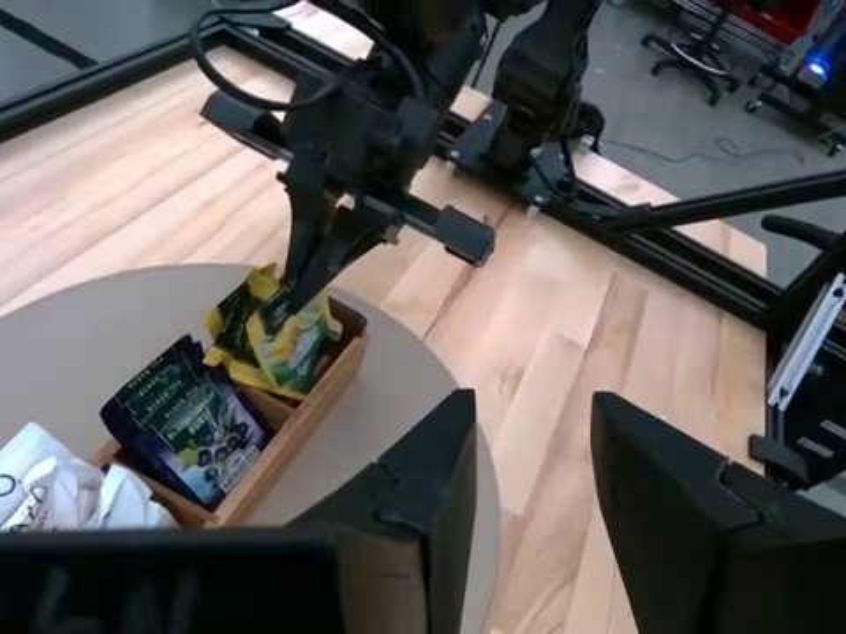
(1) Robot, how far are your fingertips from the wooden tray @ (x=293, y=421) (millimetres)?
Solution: 279
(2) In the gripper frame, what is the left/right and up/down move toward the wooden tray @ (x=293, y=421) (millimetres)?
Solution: 129 left, then 123 down
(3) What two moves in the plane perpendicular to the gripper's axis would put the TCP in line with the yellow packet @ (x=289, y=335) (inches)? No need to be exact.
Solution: 6 left, then 3 down
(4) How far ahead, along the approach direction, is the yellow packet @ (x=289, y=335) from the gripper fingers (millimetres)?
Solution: 258
